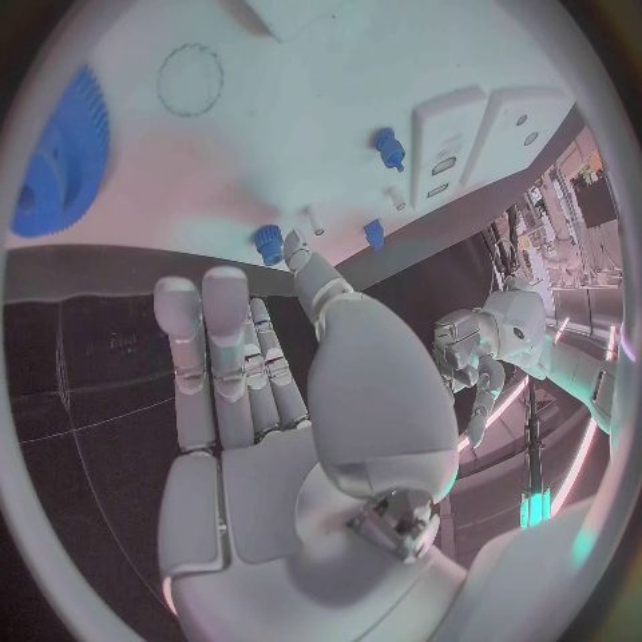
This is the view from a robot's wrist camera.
> Does point (340, 129) or point (261, 198) sit farther from the camera?
Point (261, 198), it's more distant.
> Does point (304, 137) or point (241, 236) sit farther from the camera?
Point (241, 236), it's more distant.
> Does point (413, 186) or point (385, 233) sit farther from the camera?
Point (385, 233), it's more distant.
> Could you estimate how far point (328, 150) is from the camera?
Close to 3 in.
> Please compute the straight-line distance between point (261, 198) and point (328, 150).
It comes to 2 in.
> Measure the straight-line distance from point (304, 137) to point (241, 236).
approx 3 in
